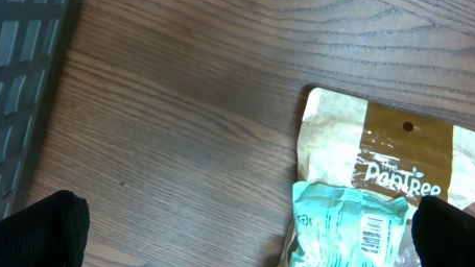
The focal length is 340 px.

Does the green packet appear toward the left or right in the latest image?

Right

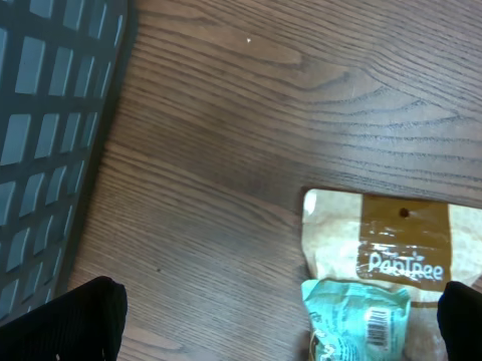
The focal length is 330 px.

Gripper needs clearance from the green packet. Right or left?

Left

